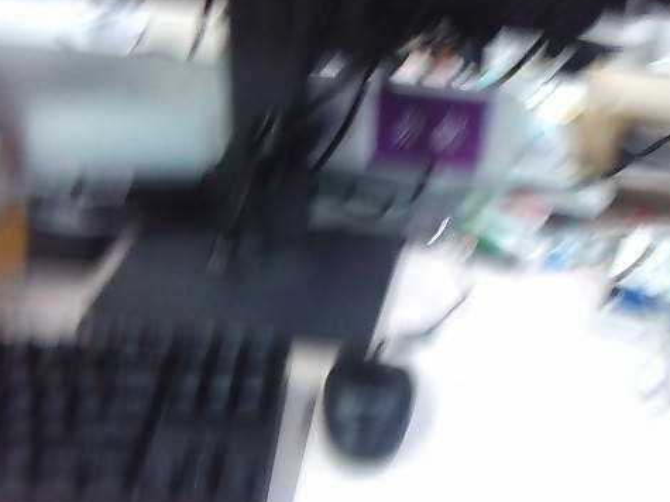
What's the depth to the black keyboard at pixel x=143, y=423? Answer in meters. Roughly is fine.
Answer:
The camera is 0.37 m from the black keyboard at pixel x=143, y=423.
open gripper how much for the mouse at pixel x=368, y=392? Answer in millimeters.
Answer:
About 58 mm.
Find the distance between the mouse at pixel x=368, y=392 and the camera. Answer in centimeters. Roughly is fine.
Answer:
It's roughly 42 cm from the lens.
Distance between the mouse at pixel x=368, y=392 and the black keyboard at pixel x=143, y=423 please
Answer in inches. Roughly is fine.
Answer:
I get 5 in.
